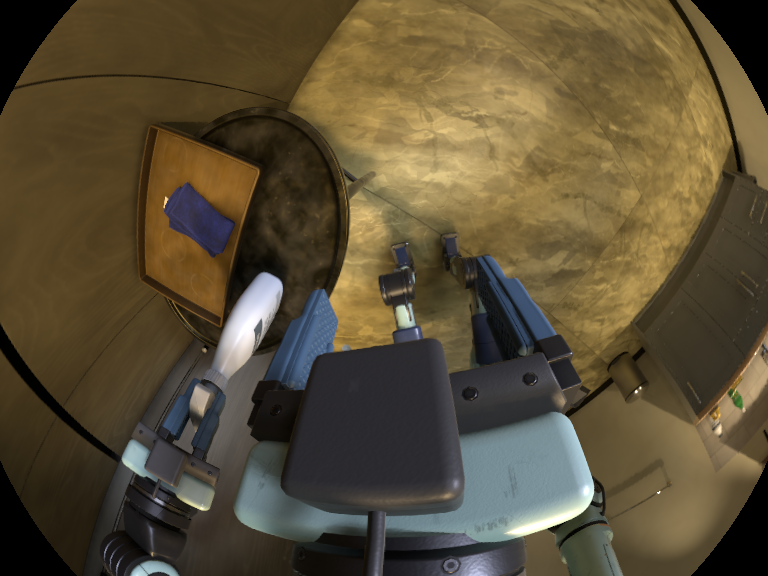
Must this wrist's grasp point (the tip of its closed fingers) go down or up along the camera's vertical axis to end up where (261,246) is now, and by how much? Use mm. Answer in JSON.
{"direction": "up", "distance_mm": 73}

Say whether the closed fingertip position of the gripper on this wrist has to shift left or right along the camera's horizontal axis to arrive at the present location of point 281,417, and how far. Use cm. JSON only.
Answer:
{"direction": "left", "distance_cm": 4.4}

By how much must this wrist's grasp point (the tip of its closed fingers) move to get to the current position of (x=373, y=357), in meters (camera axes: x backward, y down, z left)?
(0.104, 0.013, 0.014)

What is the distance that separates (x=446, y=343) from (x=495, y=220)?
0.673 m

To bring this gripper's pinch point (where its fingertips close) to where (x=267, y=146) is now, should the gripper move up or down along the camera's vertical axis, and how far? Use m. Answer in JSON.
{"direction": "up", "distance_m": 0.211}

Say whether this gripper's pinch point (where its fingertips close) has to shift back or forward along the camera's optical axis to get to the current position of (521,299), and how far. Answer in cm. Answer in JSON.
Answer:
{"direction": "back", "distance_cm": 5.7}

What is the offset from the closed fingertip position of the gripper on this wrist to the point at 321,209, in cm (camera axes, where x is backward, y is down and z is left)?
(-20.3, -12.0, 10.5)

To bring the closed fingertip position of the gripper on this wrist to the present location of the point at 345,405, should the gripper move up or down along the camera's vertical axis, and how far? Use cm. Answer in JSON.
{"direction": "down", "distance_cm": 2.0}

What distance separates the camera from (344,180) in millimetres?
332

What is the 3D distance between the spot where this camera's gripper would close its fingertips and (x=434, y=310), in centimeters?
103.5

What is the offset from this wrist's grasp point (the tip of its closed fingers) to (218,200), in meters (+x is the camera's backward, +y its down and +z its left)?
(-0.182, -0.147, 0.285)

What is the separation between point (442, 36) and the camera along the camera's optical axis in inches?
21.69

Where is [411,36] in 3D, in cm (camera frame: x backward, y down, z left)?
(-56.0, -86.1, -9.4)

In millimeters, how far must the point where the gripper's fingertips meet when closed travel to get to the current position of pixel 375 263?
894

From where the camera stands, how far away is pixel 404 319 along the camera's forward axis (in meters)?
0.599

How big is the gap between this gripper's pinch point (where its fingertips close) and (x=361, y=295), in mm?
981

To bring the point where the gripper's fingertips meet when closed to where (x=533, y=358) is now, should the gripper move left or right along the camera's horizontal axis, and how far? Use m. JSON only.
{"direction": "right", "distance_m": 0.033}

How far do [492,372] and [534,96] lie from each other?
1.071 m

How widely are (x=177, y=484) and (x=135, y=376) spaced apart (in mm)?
684

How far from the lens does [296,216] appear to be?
1.203 ft
